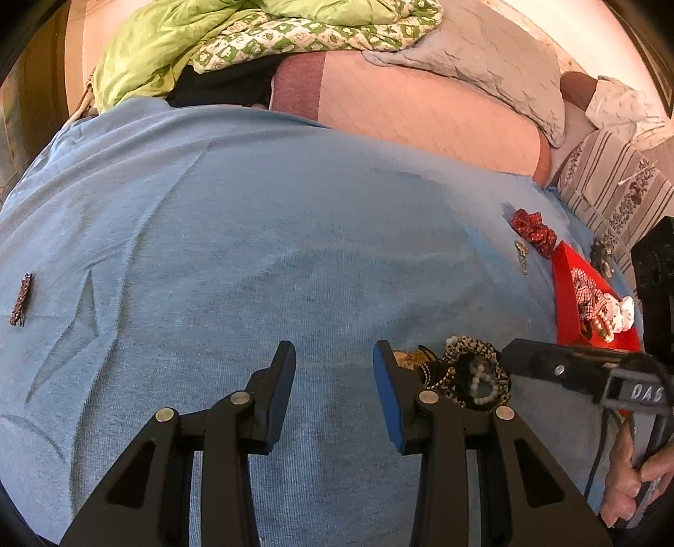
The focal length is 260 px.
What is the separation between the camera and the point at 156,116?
29.8 centimetres

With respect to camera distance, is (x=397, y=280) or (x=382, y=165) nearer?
(x=397, y=280)

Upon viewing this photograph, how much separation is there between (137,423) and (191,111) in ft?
1.505

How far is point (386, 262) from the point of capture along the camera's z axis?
0.744 feet

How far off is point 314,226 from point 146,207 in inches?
7.08

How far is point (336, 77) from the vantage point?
40.5 cm

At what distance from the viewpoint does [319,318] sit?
0.584 ft

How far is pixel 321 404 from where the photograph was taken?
0.139 m

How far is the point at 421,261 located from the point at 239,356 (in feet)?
0.589

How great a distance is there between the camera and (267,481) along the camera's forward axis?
0.103 metres

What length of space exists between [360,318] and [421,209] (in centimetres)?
18.4

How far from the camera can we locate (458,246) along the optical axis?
268mm

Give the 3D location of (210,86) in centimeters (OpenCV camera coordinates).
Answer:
(-27.0, -42.4, 39.5)

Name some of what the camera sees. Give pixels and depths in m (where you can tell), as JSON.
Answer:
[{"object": "grey pillow", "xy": [485, 63]}, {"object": "red tray", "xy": [567, 295]}, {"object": "gold pendant", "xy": [521, 253], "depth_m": 0.300}, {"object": "red dotted scrunchie", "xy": [533, 227], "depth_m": 0.317}, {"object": "green quilt", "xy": [169, 46]}, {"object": "beaded hair clip", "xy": [21, 299]}]

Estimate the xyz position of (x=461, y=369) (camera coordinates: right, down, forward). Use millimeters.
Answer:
(87, 61, 155)

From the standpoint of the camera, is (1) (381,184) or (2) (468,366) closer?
(2) (468,366)

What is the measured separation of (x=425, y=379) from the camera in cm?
14.5

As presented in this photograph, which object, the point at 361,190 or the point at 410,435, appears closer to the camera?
the point at 410,435
